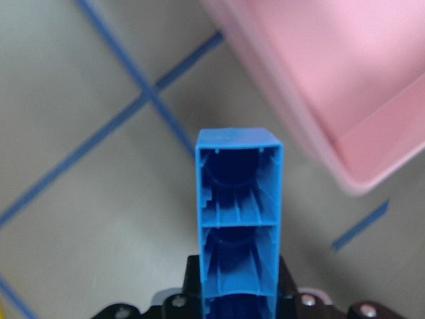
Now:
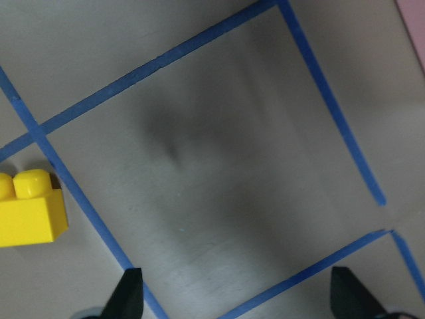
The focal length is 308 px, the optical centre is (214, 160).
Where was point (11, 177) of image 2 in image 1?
out of view
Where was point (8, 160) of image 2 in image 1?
out of view
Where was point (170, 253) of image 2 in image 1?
out of view
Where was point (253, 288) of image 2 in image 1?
out of view
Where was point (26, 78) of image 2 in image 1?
out of view
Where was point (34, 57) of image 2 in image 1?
out of view
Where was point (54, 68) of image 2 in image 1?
out of view
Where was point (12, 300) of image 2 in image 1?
out of view
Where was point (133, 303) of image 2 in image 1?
on the gripper
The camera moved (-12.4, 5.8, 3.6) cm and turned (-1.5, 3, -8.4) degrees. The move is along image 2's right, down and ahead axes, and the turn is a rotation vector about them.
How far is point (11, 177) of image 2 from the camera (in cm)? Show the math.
Same point in image 1: out of view, so can't triangulate
Depth by eye ≈ 26.7 cm
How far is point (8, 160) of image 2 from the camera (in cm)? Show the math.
Same point in image 1: out of view, so can't triangulate
Depth by eye ≈ 26.9 cm
